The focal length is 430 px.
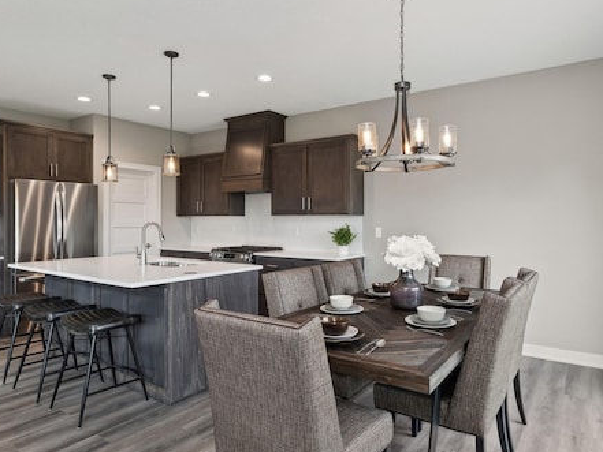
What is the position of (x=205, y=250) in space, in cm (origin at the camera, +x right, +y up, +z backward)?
(-134, -35, -604)

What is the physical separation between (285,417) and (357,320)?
880 millimetres

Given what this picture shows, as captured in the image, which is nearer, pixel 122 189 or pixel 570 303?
pixel 570 303

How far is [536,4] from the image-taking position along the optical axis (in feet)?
8.64

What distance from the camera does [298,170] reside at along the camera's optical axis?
5047 millimetres

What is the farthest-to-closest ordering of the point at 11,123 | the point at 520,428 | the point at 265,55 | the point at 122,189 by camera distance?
the point at 122,189
the point at 11,123
the point at 265,55
the point at 520,428

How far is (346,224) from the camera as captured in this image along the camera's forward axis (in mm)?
4998

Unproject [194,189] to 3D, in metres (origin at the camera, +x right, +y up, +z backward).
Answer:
(-1.56, 0.54, -6.32)

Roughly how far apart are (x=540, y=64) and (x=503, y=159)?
2.79 feet

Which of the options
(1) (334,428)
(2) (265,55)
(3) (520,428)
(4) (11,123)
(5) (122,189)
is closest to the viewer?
(1) (334,428)

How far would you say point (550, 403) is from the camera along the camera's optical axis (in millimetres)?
2834

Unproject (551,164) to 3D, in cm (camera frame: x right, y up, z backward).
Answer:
(221, 54, -367)

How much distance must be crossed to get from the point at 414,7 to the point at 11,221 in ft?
15.1

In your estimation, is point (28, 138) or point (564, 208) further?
point (28, 138)

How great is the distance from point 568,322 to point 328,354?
2985 mm

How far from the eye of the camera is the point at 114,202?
19.2 feet

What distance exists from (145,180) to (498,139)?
478 centimetres

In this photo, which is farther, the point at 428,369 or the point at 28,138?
the point at 28,138

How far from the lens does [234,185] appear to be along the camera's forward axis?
558cm

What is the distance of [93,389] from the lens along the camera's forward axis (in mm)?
3215

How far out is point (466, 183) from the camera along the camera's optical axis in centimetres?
413

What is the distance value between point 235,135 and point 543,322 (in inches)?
162

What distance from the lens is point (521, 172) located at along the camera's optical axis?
3.83 meters
